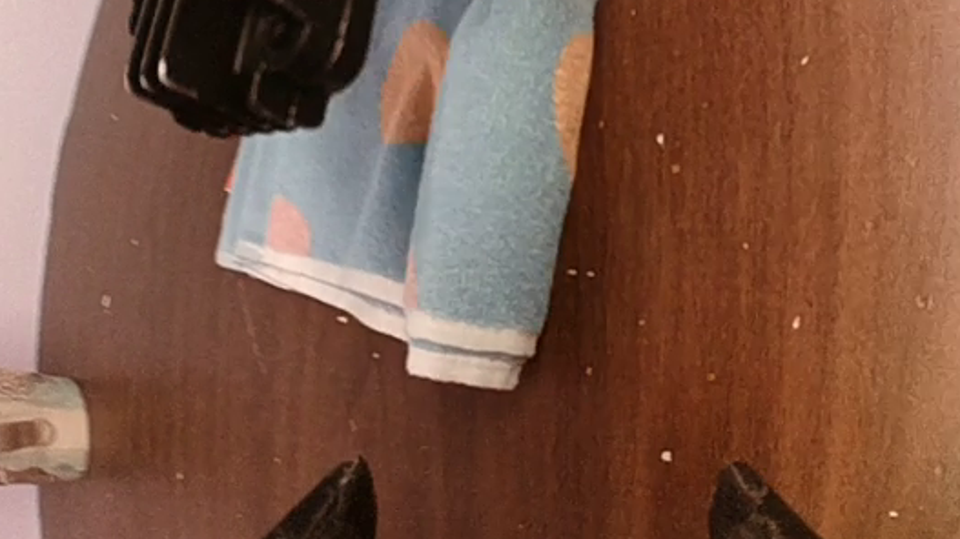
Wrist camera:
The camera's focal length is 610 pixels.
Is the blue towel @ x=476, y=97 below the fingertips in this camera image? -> no
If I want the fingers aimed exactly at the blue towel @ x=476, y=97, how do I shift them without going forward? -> 1.6 cm to the left, 4.4 cm up
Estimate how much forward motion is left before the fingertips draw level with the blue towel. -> 8.0 cm
